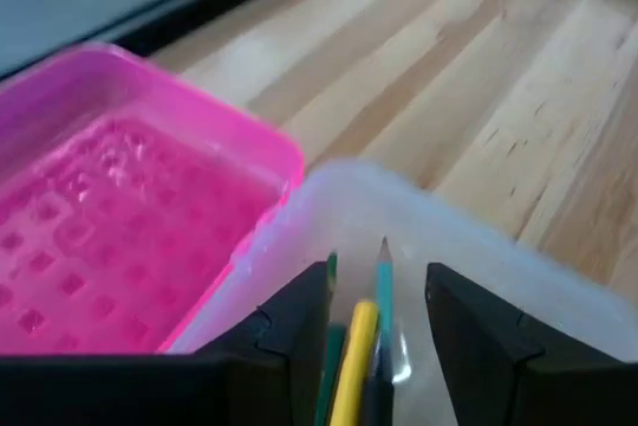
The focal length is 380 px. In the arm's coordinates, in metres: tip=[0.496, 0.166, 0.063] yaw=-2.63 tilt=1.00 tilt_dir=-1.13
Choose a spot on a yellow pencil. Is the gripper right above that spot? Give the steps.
Yellow pencil: pixel (355, 360)
Spot straight below the gripper: (365, 333)
Offset right in the picture ≈ -0.005 m
Offset up in the picture ≈ -0.010 m
Picture right, in the arm's axes = (cos(yaw), sin(yaw)) = (cos(-2.63), sin(-2.63)) = (-0.872, -0.490)
Picture up, in the arm's axes = (-sin(yaw), cos(yaw)) = (0.490, -0.872)
Move = offset right * picture right + offset up * picture up = -0.005 * (-0.872, -0.490) + (-0.010) * (0.490, -0.872) = (-0.001, 0.011) m
New position = tip + move = (0.496, 0.166) + (-0.001, 0.011) = (0.495, 0.177) m
Distance to move = sqrt((-0.001)^2 + 0.011^2) = 0.011 m
Lined up (within 0.02 m)? 0.011 < 0.02, so yes
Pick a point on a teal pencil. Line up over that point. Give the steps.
Teal pencil: pixel (384, 284)
Spot straight below the gripper: (365, 333)
Offset right in the picture ≈ 0.009 m
Offset up in the picture ≈ 0.022 m
Picture right, in the arm's axes = (cos(yaw), sin(yaw)) = (cos(-2.63), sin(-2.63)) = (-0.872, -0.490)
Picture up, in the arm's axes = (-sin(yaw), cos(yaw)) = (0.490, -0.872)
Move = offset right * picture right + offset up * picture up = 0.009 * (-0.872, -0.490) + 0.022 * (0.490, -0.872) = (0.003, -0.024) m
New position = tip + move = (0.496, 0.166) + (0.003, -0.024) = (0.499, 0.142) m
Distance to move = sqrt(0.003^2 + (-0.024)^2) = 0.024 m
Lined up before the move (within 0.02 m)? 0.024 >= 0.02, so no
